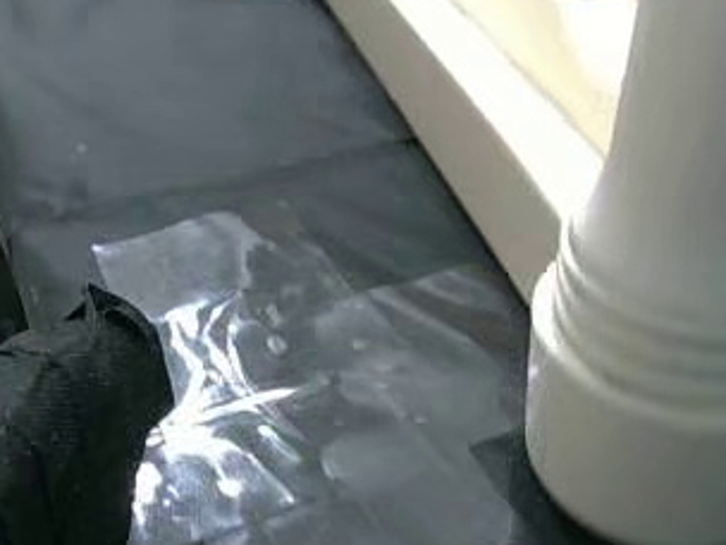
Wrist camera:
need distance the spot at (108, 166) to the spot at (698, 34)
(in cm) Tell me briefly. Roughly 21.1 centimetres in a straight line.
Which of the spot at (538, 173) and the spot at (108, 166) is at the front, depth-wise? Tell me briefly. I'd say the spot at (538, 173).
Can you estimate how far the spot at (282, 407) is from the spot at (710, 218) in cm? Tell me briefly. 10.5 centimetres or so.
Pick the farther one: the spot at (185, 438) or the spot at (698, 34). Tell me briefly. Looks like the spot at (185, 438).
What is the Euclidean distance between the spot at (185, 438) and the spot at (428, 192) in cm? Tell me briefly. It's about 11.1 centimetres.
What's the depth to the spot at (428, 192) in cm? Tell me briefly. Roughly 28.3 centimetres from the viewpoint.
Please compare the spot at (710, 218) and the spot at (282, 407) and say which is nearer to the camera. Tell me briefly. The spot at (710, 218).
